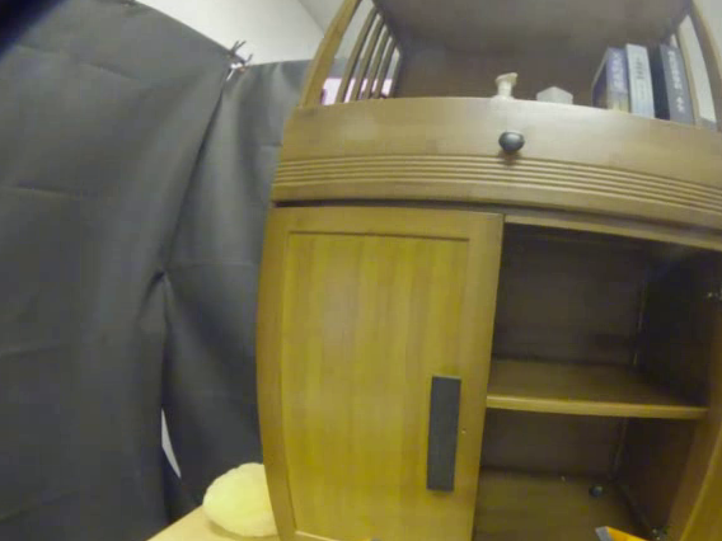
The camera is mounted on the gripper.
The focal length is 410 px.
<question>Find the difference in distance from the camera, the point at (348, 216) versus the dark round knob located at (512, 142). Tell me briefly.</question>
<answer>The point at (348, 216) is farther by 7.5 centimetres.</answer>
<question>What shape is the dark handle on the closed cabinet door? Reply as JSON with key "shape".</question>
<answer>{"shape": "rectangular"}</answer>
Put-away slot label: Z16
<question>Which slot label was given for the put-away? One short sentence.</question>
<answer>The put-away slot label is Z16.</answer>
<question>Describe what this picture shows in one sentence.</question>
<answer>A wooden cabinet with a closed door on the left, open shelving on the right, a drawer above and a few books on top, next to a dark fabric curtain.</answer>
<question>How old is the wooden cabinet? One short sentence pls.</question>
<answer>I can't tell the cabinet's age from the photo.</answer>
